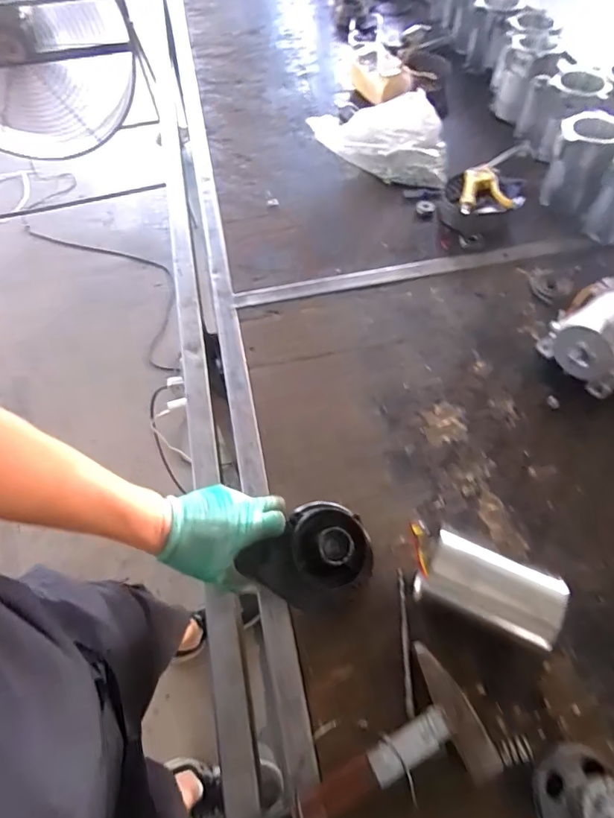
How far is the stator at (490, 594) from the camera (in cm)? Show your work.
Edge pixels: (416, 557), (565, 621)
Actual size ~ 18.1 cm
Size in pixels = sqrt((565 - 416)**2 + (621 - 557)**2) = 162 px
Focal length ~ 460 px
Distance from the camera = focal length * actual size / size in pixels = 460 * 18.1 / 162 = 51.4 cm
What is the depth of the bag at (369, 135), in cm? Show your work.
Edge pixels: (306, 123), (442, 123)
Actual size ~ 27.7 cm
Size in pixels = 442 - 306 = 136 px
Distance from the camera = focal length * actual size / size in pixels = 460 * 27.7 / 136 = 93.7 cm
